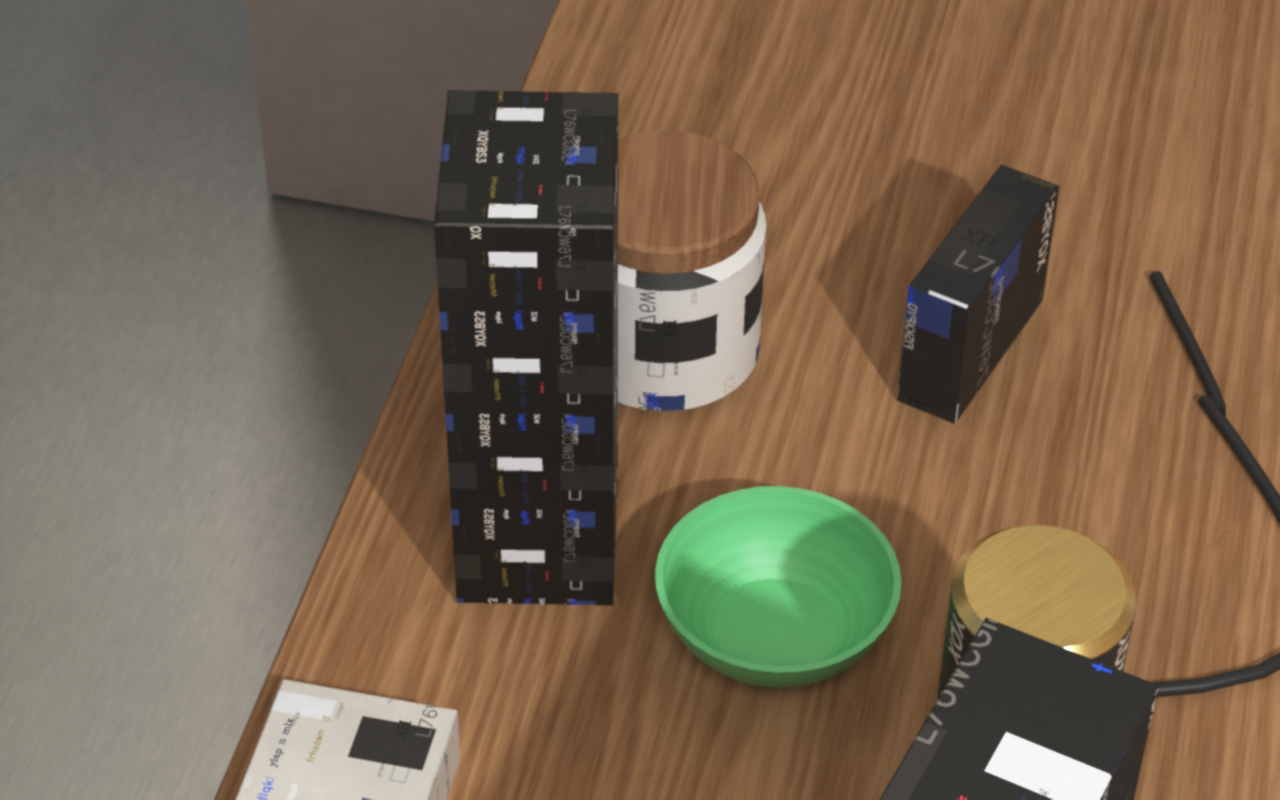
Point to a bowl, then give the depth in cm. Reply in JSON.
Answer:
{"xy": [777, 585], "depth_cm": 118.5}

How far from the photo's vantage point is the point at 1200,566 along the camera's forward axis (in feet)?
3.93

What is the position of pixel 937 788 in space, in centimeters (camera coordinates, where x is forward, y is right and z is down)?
(86.9, 9.0, 11.8)

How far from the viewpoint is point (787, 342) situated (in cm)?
129.1

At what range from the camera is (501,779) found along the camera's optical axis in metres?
1.12

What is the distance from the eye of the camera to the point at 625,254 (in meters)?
1.20

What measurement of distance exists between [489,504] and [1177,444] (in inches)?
12.36

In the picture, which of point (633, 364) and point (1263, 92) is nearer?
point (633, 364)

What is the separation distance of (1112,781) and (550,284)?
0.29 metres

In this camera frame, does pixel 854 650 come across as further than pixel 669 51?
No

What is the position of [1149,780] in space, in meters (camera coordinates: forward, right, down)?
(1.121, 0.199, 0.149)

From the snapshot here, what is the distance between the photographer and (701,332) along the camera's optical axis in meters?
1.22

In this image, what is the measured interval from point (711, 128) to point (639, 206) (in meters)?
0.20

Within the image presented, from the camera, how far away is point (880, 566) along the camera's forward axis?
1.16 meters

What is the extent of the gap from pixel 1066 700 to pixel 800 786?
242mm

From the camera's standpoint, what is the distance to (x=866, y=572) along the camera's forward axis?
1.17m

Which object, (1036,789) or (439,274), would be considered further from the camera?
(439,274)

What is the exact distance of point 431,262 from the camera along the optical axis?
2.51 meters
